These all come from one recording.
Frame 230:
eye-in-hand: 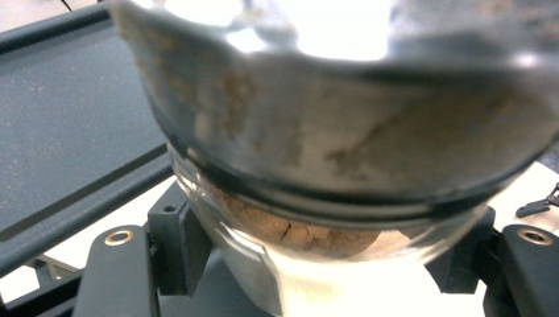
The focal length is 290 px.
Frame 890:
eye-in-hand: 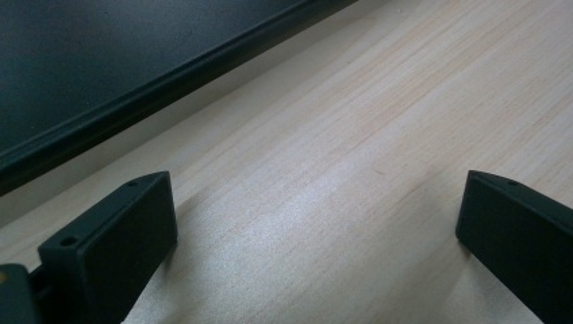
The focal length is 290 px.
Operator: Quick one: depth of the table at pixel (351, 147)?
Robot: about 143 millimetres
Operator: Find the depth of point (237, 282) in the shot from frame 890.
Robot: about 116 millimetres
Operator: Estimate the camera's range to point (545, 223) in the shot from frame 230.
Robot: about 433 millimetres
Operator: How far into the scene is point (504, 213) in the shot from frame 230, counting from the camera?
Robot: about 460 millimetres
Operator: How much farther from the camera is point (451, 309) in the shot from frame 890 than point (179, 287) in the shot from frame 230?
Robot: 37 millimetres
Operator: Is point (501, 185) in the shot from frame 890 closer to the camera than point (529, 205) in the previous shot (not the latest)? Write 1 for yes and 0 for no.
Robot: 1
